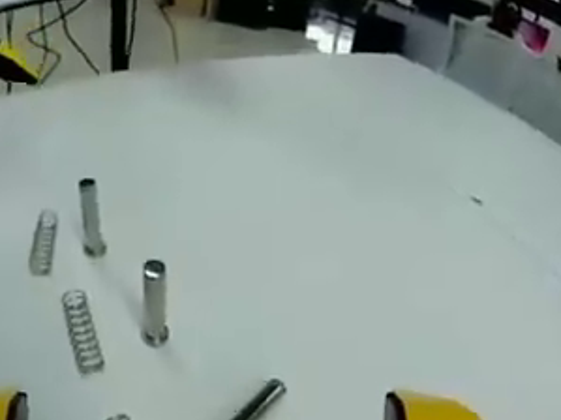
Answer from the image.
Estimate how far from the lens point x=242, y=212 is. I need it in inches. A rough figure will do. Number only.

13

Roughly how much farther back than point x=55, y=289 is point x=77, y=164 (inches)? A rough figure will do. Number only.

5

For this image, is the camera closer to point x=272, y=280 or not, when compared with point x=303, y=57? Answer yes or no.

Yes.

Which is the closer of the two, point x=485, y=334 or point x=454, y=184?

point x=485, y=334

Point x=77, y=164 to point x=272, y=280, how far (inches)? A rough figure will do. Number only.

9

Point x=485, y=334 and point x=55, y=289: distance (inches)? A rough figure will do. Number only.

12

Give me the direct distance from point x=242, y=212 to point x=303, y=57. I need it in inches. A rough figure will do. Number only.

23

